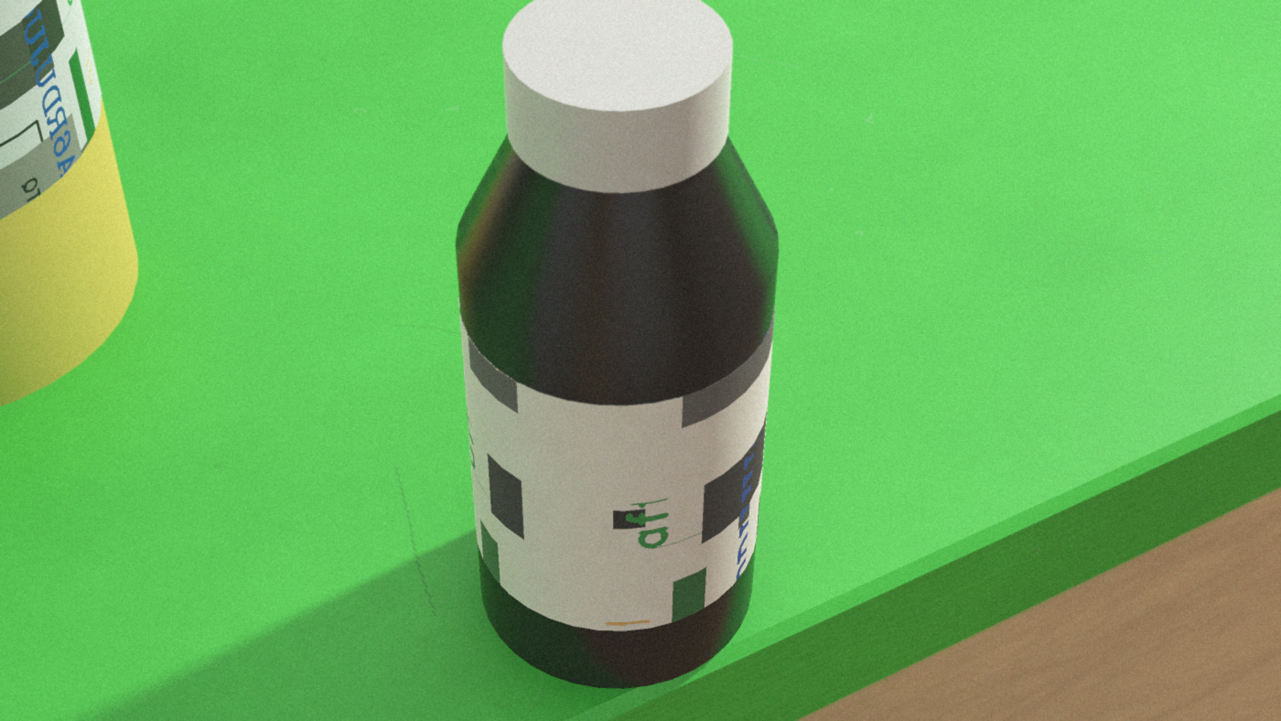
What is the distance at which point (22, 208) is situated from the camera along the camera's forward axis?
0.330 meters

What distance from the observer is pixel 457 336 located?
365 mm

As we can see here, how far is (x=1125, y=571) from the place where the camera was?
1541mm

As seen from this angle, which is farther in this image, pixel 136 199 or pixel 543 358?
pixel 136 199

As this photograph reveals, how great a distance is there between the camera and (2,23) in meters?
0.309

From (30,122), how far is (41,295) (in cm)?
3.5

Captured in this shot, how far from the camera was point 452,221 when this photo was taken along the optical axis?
390 mm

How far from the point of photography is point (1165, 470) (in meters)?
0.347

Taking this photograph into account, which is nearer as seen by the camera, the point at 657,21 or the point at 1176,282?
the point at 657,21

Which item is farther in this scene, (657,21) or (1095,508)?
(1095,508)

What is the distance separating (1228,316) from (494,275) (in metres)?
0.177

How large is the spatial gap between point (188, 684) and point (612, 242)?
0.367ft

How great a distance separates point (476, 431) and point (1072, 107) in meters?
0.195

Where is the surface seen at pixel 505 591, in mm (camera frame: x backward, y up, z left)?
(-301, -37, 21)

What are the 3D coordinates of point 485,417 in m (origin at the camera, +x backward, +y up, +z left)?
(-0.277, -0.008, 0.023)

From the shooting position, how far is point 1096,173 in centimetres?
40.4

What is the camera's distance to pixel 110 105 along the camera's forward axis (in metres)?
0.418
